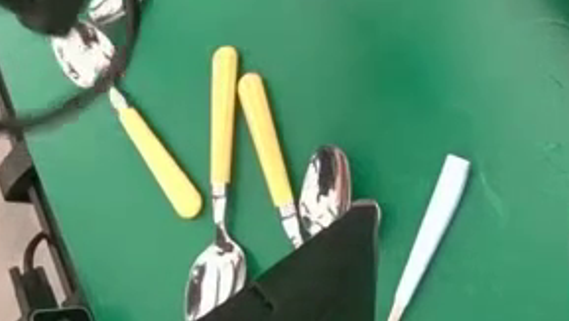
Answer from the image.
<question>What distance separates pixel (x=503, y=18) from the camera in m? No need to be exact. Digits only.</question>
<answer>0.36</answer>
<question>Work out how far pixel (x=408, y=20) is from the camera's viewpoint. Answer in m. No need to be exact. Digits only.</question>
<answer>0.39</answer>
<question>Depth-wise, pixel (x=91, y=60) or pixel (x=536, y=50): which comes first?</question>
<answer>pixel (x=536, y=50)</answer>
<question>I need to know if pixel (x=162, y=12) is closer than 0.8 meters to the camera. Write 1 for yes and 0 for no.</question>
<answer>1</answer>
